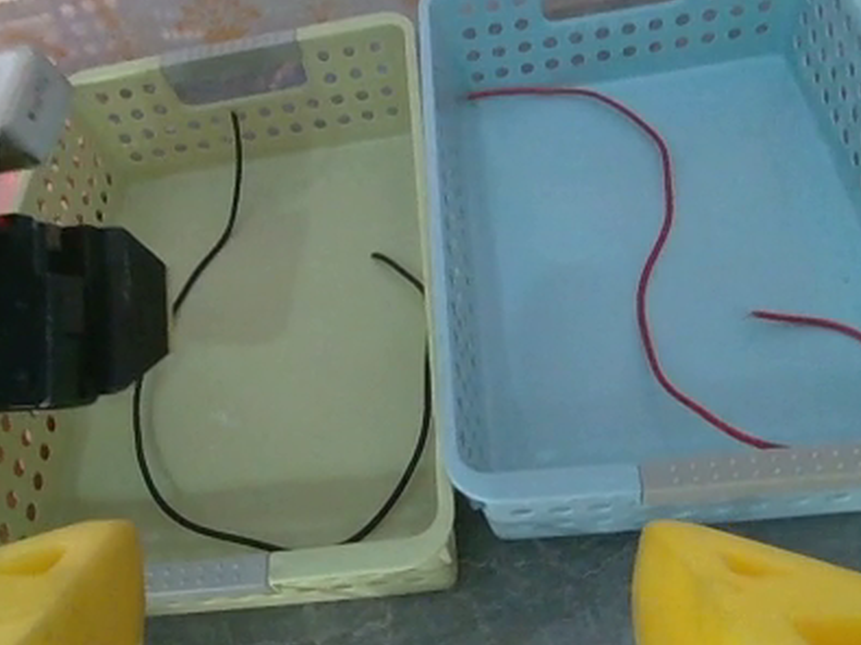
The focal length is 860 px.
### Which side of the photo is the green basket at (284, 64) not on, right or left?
right

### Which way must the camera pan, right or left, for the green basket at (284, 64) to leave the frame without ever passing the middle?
right

